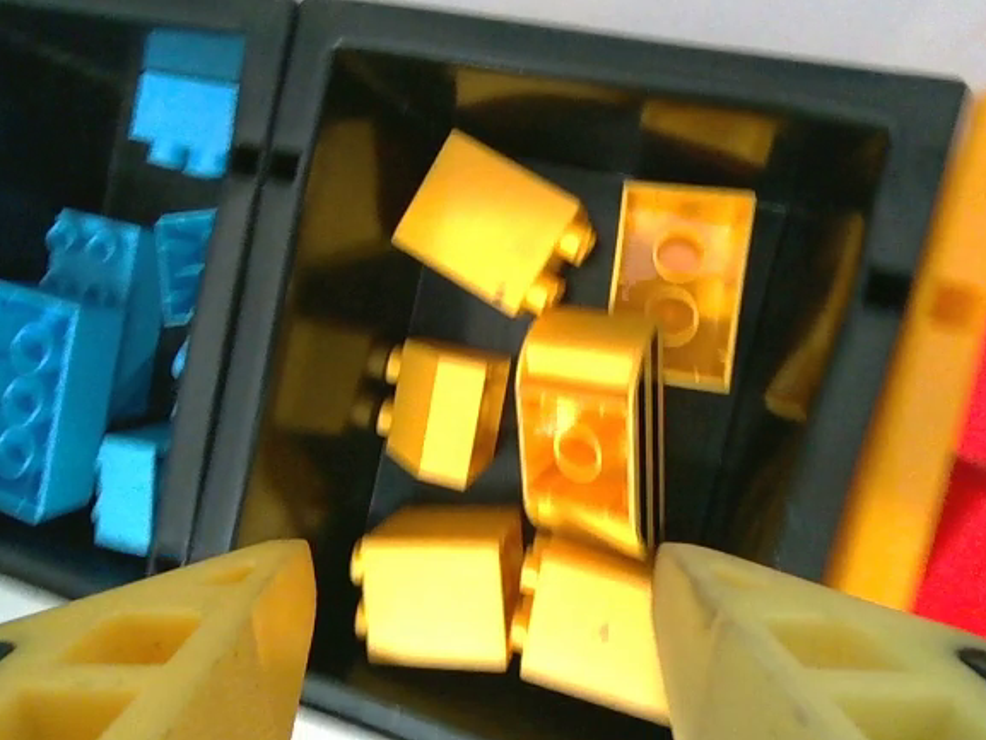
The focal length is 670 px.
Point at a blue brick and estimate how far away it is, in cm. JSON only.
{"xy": [130, 455], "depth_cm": 20.0}
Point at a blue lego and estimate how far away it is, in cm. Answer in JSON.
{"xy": [43, 376], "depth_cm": 19.7}
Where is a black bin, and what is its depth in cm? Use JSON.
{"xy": [381, 79], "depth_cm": 14.7}
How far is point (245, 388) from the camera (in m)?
0.137
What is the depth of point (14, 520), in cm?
21.0
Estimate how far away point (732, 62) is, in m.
0.114
